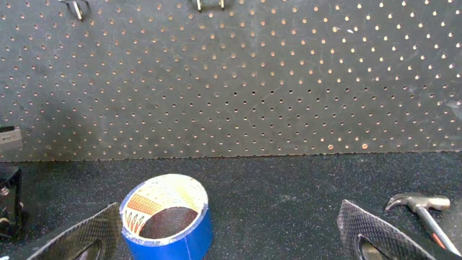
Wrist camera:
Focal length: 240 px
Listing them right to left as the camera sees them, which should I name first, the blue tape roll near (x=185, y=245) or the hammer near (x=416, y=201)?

the hammer

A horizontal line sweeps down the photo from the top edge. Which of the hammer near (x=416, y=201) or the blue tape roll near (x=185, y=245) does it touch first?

the hammer

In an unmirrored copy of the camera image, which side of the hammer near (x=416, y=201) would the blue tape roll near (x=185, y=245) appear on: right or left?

left

